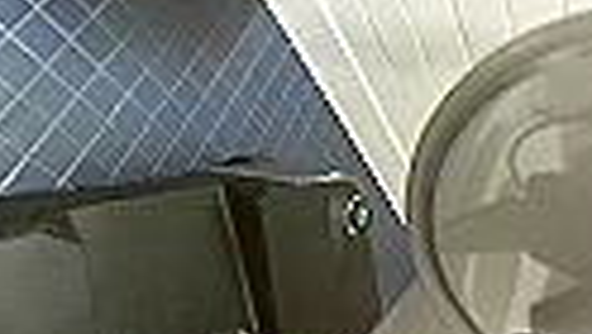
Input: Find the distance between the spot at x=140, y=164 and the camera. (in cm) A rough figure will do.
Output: 65cm or so.
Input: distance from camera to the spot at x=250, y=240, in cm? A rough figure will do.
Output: The spot at x=250, y=240 sits about 47cm away.
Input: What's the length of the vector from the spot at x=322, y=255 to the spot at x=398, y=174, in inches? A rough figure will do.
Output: 26in
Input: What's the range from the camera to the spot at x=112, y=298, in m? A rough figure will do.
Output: Around 0.37m.
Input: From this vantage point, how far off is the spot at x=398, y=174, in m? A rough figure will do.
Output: Maybe 1.14m.
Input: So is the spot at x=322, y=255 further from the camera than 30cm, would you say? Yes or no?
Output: yes
